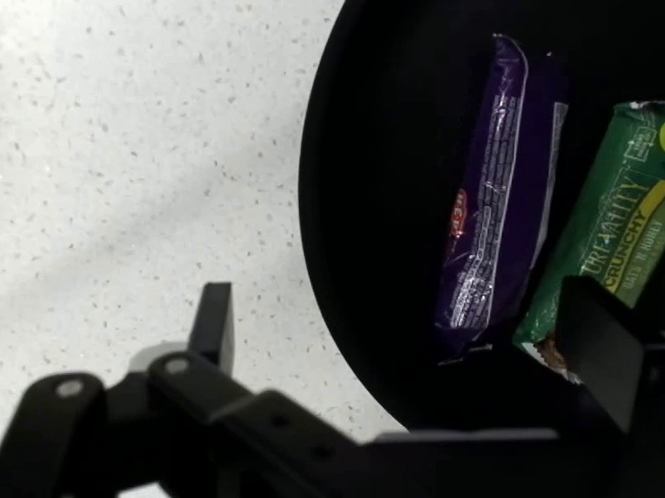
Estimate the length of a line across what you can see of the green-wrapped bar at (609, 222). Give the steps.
True size ≈ 4.3 cm
Edge pixels: (576, 202), (663, 254)
Size in the image = √((663 - 576)² + (254 - 202)²) = 101 px
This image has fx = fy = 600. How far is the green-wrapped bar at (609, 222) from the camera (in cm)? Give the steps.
Depth = focal length · true size / size in the image = 600 · 4.3 / 101 = 25.5 cm
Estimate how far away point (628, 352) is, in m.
0.125
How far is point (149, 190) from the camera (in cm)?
28.1
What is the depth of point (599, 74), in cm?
26.3
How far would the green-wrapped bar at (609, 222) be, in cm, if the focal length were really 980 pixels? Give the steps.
Depth = focal length · true size / size in the image = 980 · 4.3 / 101 = 41.7 cm
